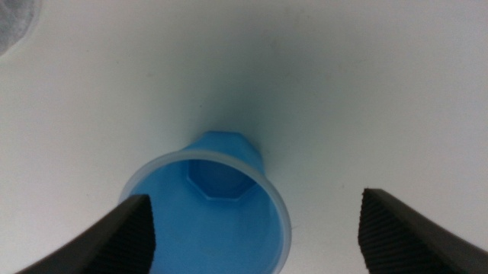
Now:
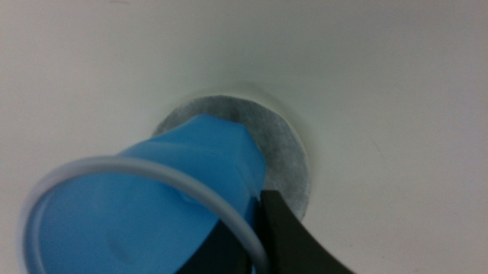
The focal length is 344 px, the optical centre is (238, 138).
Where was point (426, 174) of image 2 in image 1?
out of view
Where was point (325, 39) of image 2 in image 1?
out of view
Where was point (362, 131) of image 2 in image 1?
out of view
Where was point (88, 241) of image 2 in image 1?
out of view
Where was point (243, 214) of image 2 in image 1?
on the gripper
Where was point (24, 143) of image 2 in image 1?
out of view
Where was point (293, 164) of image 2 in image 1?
out of view
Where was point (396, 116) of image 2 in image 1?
out of view
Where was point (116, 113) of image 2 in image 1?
out of view
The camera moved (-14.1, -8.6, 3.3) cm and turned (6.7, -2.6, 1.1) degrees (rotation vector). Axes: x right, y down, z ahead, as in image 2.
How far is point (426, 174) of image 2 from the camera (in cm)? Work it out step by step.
In image 1: out of view, so can't triangulate
Depth by eye ≈ 17.1 cm
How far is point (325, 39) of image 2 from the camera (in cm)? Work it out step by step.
In image 1: out of view, so can't triangulate
Depth by eye ≈ 16.6 cm
